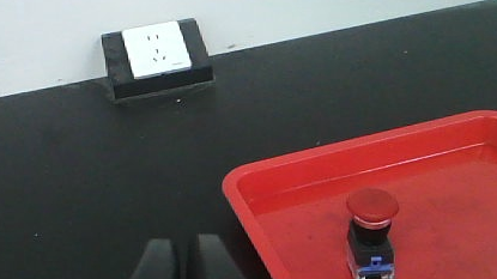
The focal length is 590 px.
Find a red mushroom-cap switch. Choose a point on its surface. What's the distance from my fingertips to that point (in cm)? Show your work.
Where the fingertips would meet: pixel (186, 277), depth ≈ 12.0 cm
Red mushroom-cap switch: pixel (373, 206), depth ≈ 45.4 cm
Ahead = object depth - fingertip depth = 45.4 - 12.0 = 33.4 cm
Right of the fingertips ≈ 14.4 cm
Down from the fingertips ≈ 2.9 cm
Distance = √(ahead² + right² + down²) = √(33.4² + 14.4² + 2.9²) = 36.5 cm
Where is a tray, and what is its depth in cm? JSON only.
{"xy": [485, 232], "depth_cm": 52.2}
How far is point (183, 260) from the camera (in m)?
0.54
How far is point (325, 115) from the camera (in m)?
0.74
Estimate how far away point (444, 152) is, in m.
0.63
